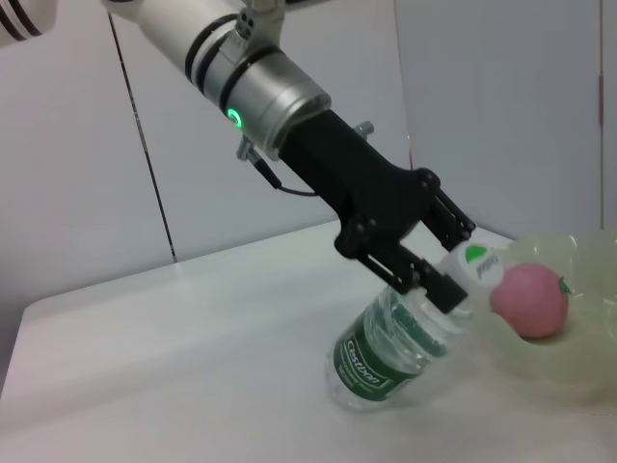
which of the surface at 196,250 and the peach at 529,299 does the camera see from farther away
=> The surface at 196,250 is farther.
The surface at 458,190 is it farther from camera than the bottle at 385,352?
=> Yes.
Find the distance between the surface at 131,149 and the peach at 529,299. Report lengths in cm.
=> ~56.4 cm
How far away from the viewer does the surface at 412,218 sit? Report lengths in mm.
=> The surface at 412,218 sits about 358 mm away.
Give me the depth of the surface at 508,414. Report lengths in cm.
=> About 43.0 cm from the camera.
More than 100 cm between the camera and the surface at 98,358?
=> No.
